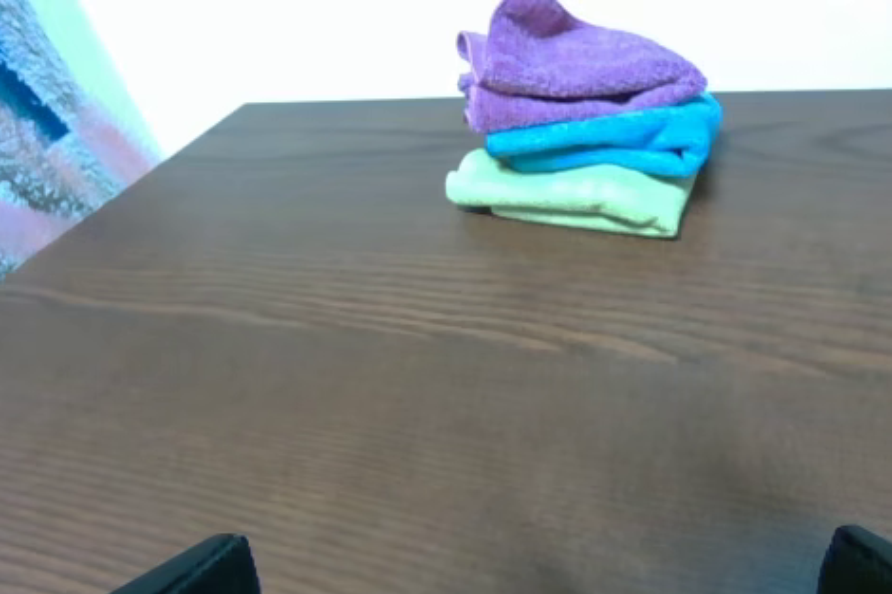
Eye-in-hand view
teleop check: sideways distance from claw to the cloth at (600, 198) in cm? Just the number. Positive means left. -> -4.6
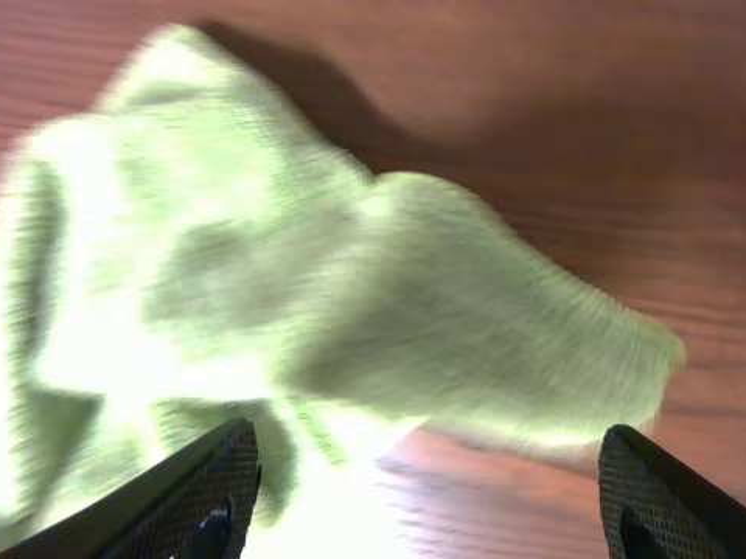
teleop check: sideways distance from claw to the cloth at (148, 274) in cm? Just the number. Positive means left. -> 10.7
